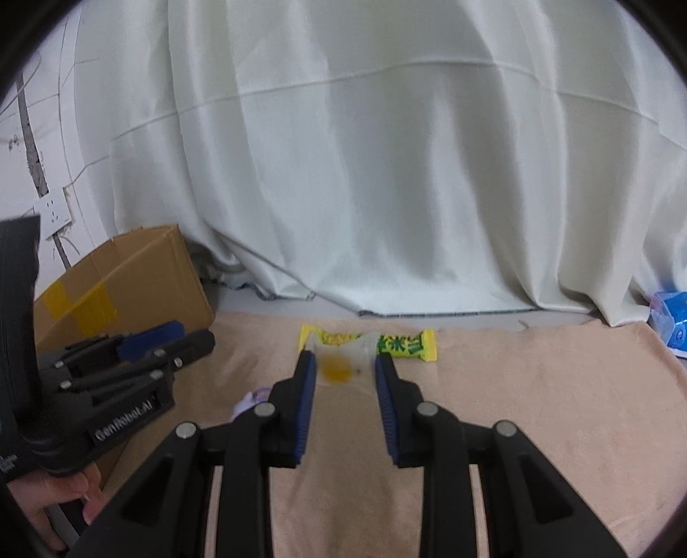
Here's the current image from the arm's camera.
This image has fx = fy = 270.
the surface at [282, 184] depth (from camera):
31.7 cm.
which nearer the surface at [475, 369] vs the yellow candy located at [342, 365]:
The yellow candy located at [342, 365].
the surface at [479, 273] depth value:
34.1 cm.
